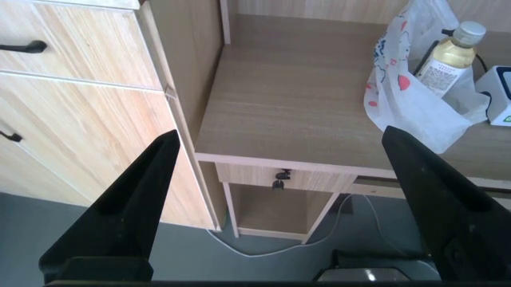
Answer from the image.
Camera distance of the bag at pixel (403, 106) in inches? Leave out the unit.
18.0
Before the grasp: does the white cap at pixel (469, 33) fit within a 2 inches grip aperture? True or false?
True
